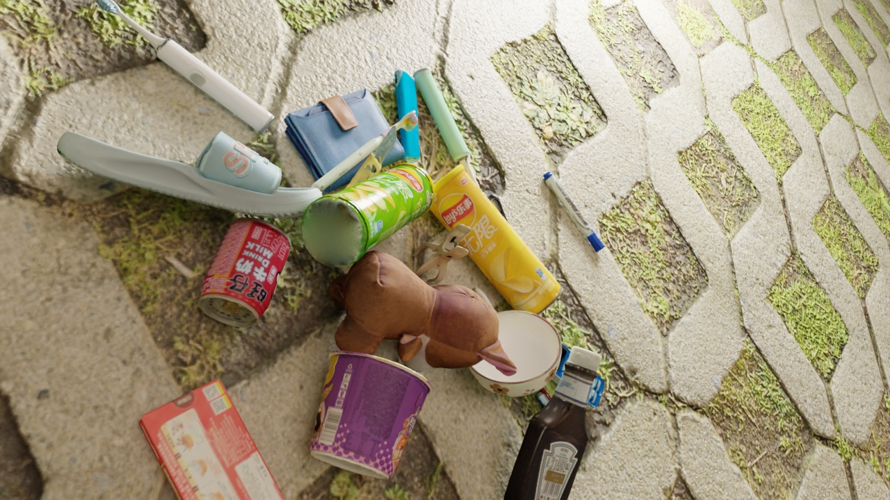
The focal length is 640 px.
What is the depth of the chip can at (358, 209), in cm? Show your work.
Edge pixels: (308, 251), (424, 170)
True size parallel to the image plane ≈ 15.5 cm
Apparent size = sqrt((424 - 308)^2 + (251 - 170)^2) = 141 px
Distance from the camera = focal length * true size / apparent size = 640 * 15.5 / 141 = 70.4 cm
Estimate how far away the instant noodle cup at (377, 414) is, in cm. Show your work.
Edge pixels: (385, 358), (350, 471)
True size parallel to the image plane ≈ 11.6 cm
Apparent size = sqrt((385 - 350)^2 + (471 - 358)^2) = 118 px
Distance from the camera = focal length * true size / apparent size = 640 * 11.6 / 118 = 62.9 cm
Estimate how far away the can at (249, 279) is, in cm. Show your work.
Edge pixels: (264, 222), (223, 324)
True size parallel to the image plane ≈ 11.0 cm
Apparent size = sqrt((264 - 223)^2 + (324 - 222)^2) = 110 px
Distance from the camera = focal length * true size / apparent size = 640 * 11.0 / 110 = 64.0 cm
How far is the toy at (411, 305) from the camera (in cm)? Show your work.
Edge pixels: (329, 293), (498, 326)
True size parallel to the image plane ≈ 18.8 cm
Apparent size = sqrt((498 - 329)^2 + (326 - 293)^2) = 172 px
Distance from the camera = focal length * true size / apparent size = 640 * 18.8 / 172 = 70.0 cm
